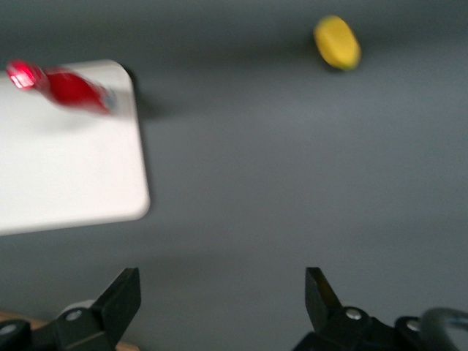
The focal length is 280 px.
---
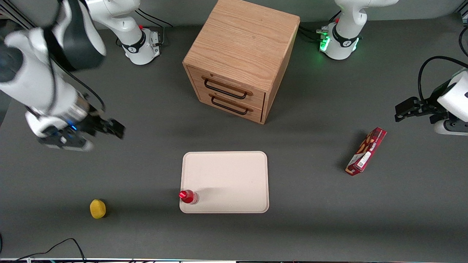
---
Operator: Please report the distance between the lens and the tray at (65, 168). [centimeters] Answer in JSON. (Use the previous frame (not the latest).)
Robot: {"answer_cm": 49.3}
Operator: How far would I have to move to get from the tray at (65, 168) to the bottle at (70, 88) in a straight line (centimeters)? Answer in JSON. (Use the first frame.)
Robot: {"answer_cm": 18.4}
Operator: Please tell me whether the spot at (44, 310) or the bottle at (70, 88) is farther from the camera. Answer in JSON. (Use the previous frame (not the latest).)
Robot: {"answer": "spot at (44, 310)"}
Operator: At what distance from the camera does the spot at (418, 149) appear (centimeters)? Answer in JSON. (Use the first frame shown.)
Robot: {"answer_cm": 50.5}
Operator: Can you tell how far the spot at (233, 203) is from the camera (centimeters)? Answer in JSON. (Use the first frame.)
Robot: {"answer_cm": 50.6}
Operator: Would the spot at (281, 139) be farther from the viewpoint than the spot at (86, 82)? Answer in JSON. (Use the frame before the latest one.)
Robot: {"answer": true}
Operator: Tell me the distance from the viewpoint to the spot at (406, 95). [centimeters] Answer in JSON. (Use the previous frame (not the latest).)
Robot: {"answer_cm": 49.6}
